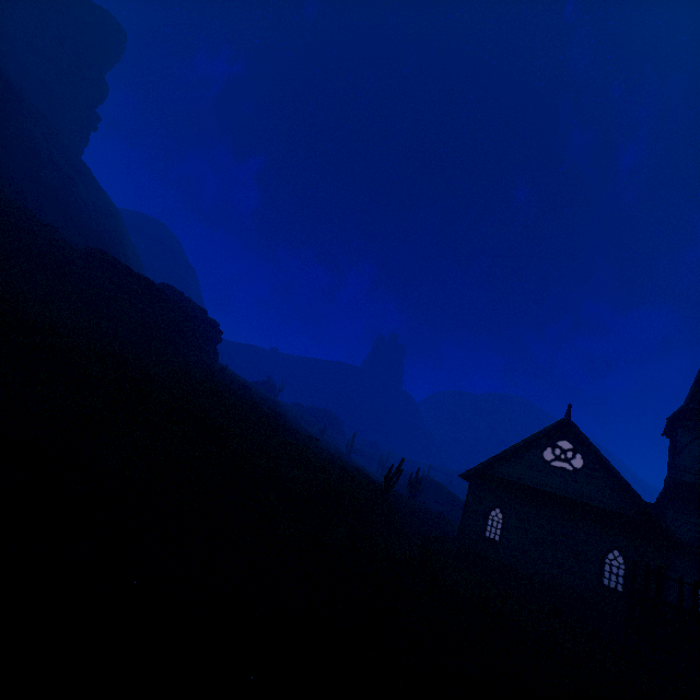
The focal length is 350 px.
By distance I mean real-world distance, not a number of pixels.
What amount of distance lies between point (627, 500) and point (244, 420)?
866 inches

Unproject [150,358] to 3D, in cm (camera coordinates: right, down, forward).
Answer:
(-1404, 58, 2461)

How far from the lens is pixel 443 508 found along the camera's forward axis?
48.6 m

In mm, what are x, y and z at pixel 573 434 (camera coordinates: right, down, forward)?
(13640, 5169, 21344)

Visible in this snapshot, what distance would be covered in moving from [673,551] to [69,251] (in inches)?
1884

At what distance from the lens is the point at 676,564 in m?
21.0

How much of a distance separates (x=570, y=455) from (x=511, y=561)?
37.0 feet

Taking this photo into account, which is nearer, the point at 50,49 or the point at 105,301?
the point at 105,301

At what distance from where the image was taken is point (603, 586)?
59.0ft

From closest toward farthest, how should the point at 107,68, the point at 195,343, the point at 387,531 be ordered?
1. the point at 387,531
2. the point at 195,343
3. the point at 107,68

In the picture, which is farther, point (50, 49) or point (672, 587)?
point (50, 49)

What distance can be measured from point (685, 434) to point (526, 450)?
1140cm

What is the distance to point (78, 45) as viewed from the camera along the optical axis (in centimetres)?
5331

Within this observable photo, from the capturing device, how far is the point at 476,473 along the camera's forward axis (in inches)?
933

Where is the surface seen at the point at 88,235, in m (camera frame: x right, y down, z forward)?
(-32.72, -14.28, 43.72)

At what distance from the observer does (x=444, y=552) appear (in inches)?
886

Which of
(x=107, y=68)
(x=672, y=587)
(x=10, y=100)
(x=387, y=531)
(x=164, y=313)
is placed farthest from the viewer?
(x=107, y=68)

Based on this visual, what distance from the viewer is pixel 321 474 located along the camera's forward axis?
64.4ft

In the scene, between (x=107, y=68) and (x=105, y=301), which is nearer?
(x=105, y=301)

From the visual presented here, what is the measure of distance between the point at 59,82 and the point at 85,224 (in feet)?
85.3

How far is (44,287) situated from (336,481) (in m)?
21.9

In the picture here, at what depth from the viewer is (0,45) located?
47.1 meters

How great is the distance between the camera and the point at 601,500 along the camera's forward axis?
19594 millimetres
